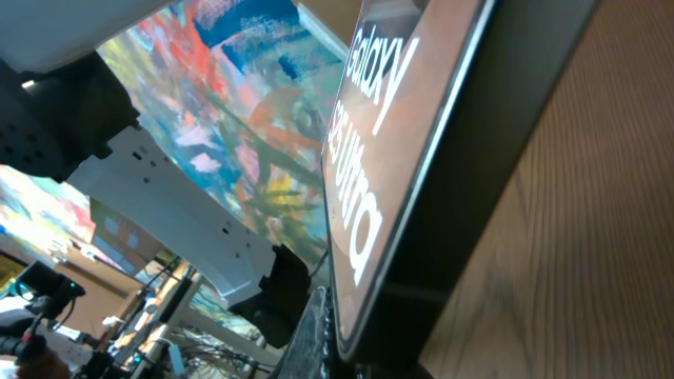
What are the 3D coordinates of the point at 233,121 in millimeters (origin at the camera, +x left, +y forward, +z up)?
(324, 1101, 214)

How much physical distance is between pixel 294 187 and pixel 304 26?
611mm

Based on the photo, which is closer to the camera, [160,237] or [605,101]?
[160,237]

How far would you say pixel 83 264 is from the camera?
3.45m

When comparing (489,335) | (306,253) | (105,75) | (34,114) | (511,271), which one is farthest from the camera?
(306,253)

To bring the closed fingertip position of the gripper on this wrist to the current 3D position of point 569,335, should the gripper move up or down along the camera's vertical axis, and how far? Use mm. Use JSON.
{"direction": "down", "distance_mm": 78}

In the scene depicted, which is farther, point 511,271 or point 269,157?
point 269,157

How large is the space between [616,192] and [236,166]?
3.808ft

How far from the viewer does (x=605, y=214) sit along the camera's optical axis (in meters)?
0.29

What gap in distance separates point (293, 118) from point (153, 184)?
28.94 inches

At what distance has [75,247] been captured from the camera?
10.461ft

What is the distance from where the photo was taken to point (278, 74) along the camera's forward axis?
0.90 meters

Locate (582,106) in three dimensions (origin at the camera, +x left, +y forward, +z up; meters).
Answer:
(-0.287, 0.389, 0.093)

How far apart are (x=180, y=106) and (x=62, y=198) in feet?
5.45

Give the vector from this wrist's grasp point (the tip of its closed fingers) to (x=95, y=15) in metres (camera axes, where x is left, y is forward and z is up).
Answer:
(0.155, 0.126, 0.147)

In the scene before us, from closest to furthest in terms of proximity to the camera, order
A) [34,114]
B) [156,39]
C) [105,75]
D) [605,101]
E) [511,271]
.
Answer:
[34,114] → [105,75] → [511,271] → [605,101] → [156,39]

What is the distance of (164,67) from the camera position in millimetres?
1029

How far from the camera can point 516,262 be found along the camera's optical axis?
1.091 ft

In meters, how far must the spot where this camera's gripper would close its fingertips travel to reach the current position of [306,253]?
1.52

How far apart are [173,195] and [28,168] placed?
10.3 centimetres

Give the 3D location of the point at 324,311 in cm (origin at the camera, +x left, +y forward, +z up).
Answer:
(0.2, 7.9, -2.8)

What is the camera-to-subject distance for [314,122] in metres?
0.98

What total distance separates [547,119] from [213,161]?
1.14m

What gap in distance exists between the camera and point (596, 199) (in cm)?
30.9

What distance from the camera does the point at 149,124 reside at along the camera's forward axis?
49.83 inches

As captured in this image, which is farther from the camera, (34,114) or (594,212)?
(594,212)

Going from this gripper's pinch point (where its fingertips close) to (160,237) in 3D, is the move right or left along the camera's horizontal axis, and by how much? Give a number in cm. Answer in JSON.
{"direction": "left", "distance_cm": 15.9}
